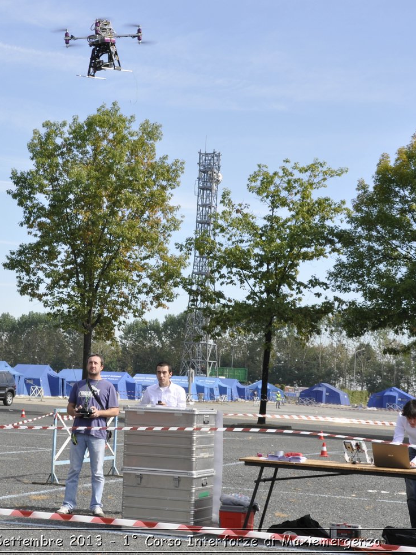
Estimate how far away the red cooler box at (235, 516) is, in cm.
892.2
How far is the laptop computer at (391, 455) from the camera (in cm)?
838.3
